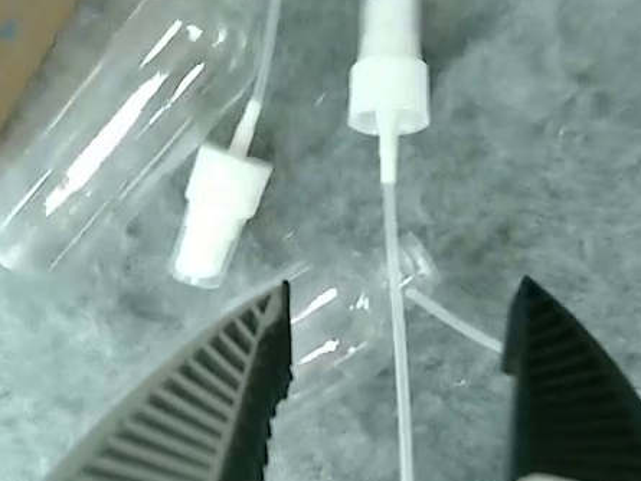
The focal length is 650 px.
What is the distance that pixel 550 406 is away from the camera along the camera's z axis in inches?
3.67

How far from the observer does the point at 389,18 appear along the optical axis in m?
0.187

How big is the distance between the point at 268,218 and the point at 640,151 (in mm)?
119

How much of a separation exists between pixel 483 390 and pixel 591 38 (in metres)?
0.115

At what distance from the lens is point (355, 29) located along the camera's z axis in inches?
8.21

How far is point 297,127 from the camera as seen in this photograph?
0.705ft

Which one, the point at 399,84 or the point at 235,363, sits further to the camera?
the point at 399,84

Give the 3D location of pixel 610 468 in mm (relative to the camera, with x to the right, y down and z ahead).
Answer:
(37, 29, 82)

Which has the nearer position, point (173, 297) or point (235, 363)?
point (235, 363)

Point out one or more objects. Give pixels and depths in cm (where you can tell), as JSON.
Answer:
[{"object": "small clear bottle", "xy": [336, 313]}, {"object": "larger uncapped bottle", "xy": [113, 147], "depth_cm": 22.9}]

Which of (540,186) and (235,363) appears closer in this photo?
(235,363)

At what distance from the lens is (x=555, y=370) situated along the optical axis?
102 mm

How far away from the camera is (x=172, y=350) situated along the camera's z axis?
231mm

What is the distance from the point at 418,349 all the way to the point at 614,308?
0.205 feet

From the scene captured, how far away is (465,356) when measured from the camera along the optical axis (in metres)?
0.210

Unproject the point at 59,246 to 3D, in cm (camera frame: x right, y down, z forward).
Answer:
(-9.2, 0.2, 23.6)

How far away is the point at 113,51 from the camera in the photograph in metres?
0.226

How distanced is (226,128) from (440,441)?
12.6 cm
